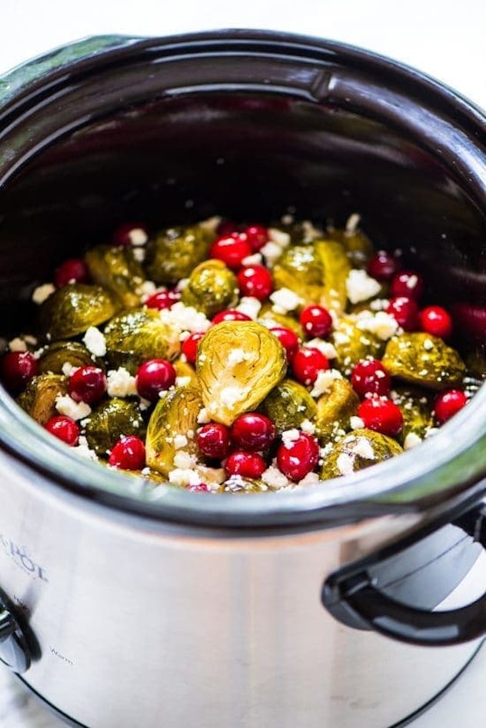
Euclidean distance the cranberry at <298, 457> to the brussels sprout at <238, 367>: 39 millimetres
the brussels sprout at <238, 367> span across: 31 millimetres
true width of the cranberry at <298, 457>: 14 millimetres
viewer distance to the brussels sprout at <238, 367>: 561 millimetres
